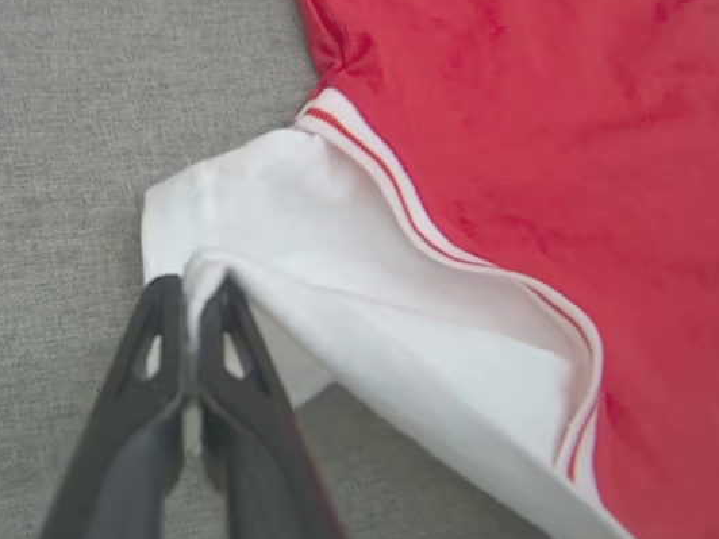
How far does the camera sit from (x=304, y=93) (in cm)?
19.5

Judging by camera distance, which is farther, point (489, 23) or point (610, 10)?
point (610, 10)

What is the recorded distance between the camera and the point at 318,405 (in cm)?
17.4

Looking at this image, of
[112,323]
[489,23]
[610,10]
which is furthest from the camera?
[610,10]

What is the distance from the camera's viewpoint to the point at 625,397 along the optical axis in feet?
0.710

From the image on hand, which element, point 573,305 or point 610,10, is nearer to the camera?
point 573,305

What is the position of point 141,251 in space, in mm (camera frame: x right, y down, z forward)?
(-53, -4, 157)

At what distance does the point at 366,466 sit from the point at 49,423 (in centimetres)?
8.1

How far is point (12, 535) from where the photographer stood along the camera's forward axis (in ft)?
0.432

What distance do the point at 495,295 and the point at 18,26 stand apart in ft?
0.497

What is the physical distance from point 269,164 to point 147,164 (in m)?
0.032

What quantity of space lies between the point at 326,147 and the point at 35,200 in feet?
0.260

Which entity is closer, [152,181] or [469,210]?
[152,181]

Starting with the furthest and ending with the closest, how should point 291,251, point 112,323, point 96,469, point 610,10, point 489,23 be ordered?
point 610,10 > point 489,23 > point 291,251 > point 112,323 > point 96,469

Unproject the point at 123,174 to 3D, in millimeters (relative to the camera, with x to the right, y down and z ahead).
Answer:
(-60, -25, 163)

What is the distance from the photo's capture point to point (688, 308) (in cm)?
23.8

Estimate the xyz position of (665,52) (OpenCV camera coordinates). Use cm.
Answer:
(10.3, -7.6, 26.3)

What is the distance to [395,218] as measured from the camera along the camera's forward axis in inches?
7.45

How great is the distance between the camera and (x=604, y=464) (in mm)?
207

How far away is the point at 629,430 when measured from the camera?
21.5 centimetres

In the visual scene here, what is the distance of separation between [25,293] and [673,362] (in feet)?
0.624

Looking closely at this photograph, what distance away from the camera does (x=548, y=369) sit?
198 mm

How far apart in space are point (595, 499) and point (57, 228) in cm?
15.9
